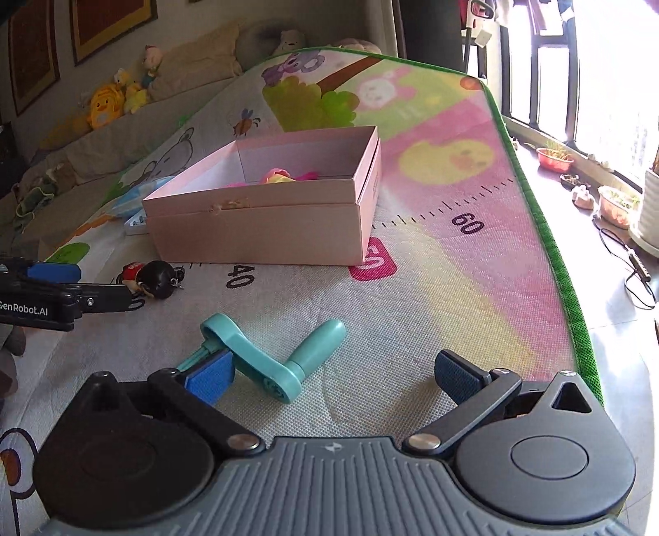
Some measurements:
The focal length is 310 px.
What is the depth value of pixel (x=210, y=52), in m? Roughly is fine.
1.02

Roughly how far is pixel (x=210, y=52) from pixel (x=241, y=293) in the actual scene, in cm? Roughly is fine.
139

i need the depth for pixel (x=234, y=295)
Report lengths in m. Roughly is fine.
0.22

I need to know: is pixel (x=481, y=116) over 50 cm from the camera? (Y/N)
N

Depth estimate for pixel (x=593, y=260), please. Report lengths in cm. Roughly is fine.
105

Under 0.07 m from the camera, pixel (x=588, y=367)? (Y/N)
N

